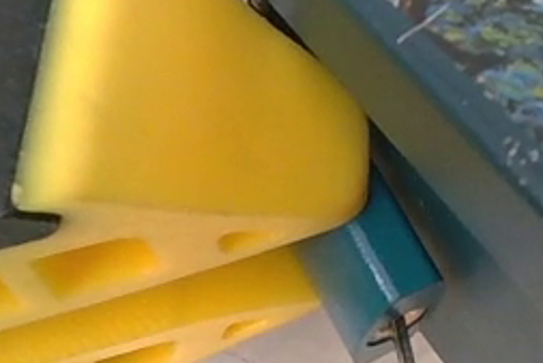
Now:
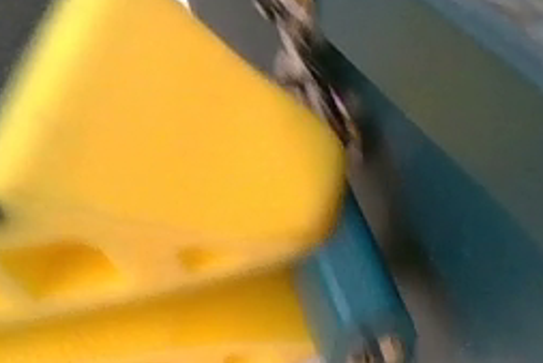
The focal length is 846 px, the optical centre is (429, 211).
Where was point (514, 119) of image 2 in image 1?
moved
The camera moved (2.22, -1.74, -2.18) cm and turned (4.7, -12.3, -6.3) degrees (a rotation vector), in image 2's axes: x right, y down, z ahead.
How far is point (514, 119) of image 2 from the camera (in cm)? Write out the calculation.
In image 1: it moved, so can't triangulate
Depth by eye ≈ 6.9 cm
